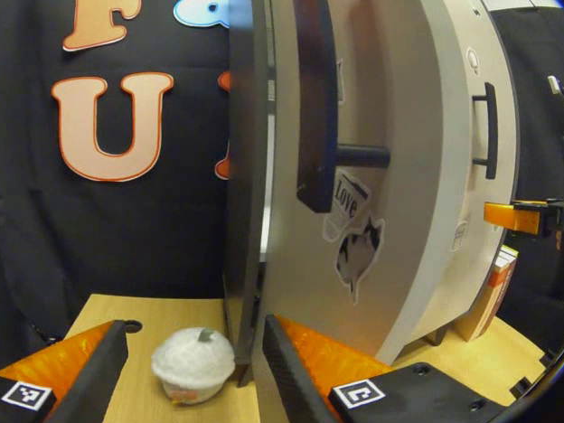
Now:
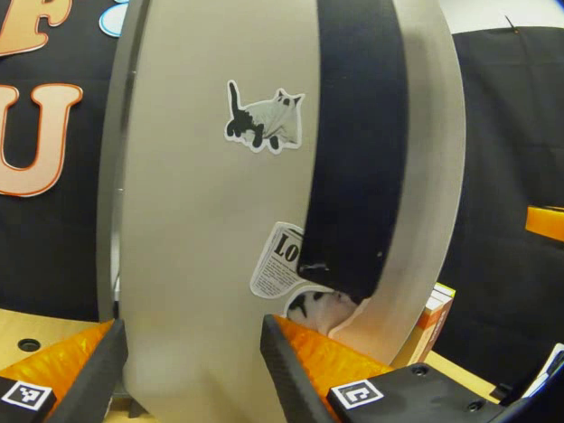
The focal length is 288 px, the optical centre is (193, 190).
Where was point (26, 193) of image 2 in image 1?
[124, 178]
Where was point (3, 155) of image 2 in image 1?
[97, 144]
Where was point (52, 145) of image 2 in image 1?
[148, 130]
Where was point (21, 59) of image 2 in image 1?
[101, 51]
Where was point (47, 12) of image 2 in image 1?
[118, 5]
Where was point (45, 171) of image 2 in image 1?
[143, 155]
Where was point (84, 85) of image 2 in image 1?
[173, 72]
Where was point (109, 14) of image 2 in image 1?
[182, 5]
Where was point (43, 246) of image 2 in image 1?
[143, 228]
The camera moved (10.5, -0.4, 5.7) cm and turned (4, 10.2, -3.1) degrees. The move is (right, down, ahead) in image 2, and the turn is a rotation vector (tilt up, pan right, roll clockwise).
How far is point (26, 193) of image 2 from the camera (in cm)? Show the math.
In image 1: (124, 178)
Lens distortion: too large to triangulate
Depth by eye: about 60.9 cm
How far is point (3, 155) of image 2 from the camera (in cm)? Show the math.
In image 1: (97, 144)
Lens distortion: too large to triangulate
Depth by eye: about 58.4 cm
